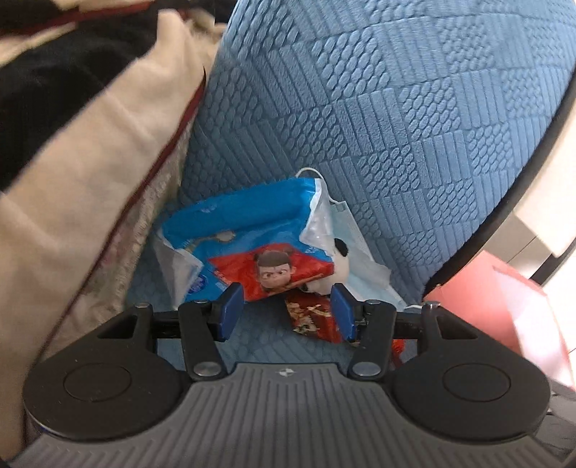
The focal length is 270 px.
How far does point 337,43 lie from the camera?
192mm

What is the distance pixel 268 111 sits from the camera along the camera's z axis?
23.7 centimetres

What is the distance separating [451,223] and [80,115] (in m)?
0.370

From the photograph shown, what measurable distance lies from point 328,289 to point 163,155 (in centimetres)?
18.1

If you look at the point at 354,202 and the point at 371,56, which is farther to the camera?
the point at 354,202

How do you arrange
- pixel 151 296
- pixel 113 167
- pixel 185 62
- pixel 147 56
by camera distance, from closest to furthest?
pixel 113 167 → pixel 147 56 → pixel 185 62 → pixel 151 296

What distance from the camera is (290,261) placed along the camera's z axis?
0.696ft

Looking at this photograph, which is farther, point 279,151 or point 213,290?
point 279,151

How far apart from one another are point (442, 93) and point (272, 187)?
0.189 meters

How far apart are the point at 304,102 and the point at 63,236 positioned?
0.218m

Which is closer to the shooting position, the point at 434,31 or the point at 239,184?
the point at 434,31

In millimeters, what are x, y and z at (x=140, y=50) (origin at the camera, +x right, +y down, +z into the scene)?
(-114, -134, 151)

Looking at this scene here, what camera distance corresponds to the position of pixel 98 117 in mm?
117

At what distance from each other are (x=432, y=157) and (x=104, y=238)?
0.975 feet

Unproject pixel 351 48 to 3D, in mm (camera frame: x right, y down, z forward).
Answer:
(55, -155, 194)

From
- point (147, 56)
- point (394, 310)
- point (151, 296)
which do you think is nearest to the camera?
point (394, 310)

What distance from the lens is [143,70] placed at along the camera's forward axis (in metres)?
0.149

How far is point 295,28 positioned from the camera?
0.606ft

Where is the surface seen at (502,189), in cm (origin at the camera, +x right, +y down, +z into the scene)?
(25.9, -4.4, 24.9)

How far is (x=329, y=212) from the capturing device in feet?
0.722

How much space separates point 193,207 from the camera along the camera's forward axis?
209mm

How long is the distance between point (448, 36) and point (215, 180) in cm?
28.3

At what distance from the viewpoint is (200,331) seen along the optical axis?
0.079 meters
